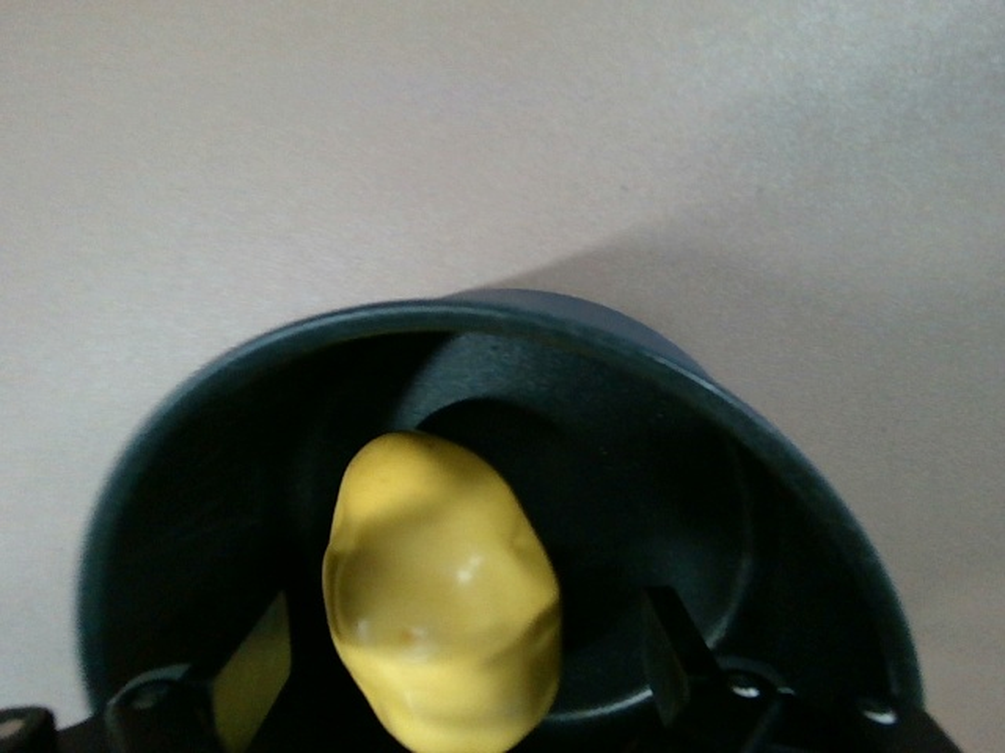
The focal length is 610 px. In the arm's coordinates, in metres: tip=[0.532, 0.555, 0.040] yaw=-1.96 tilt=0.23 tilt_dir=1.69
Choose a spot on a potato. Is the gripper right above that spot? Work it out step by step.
Potato: pixel (442, 590)
Spot straight below the gripper: (466, 599)
Error right in the picture ≈ -0.002 m
Error up in the picture ≈ 0.010 m
Picture right, in the arm's axes = (cos(yaw), sin(yaw)) = (cos(-1.96), sin(-1.96)) = (-0.379, -0.925)
Picture up, in the arm's axes = (-sin(yaw), cos(yaw)) = (0.925, -0.379)
Move = error right × picture right + error up × picture up = -0.002 × (-0.379, -0.925) + 0.010 × (0.925, -0.379) = (0.010, -0.002) m
New position = tip + move = (0.532, 0.555) + (0.010, -0.002) = (0.542, 0.553) m
Distance to move = √(0.010² + (-0.002)²) = 0.010 m
Lined up (within 0.02 m)? 0.010 < 0.02, so yes
